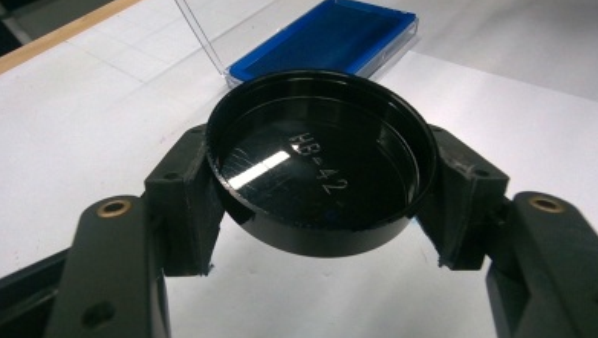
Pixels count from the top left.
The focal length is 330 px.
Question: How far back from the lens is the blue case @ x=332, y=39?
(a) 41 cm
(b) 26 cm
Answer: b

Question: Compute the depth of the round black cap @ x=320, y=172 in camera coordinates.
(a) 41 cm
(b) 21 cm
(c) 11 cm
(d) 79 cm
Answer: c

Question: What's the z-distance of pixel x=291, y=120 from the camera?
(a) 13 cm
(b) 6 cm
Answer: a

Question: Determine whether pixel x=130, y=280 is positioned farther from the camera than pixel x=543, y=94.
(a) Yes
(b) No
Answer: b

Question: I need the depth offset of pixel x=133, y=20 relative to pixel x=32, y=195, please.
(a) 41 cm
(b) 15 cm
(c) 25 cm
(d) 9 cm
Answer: b

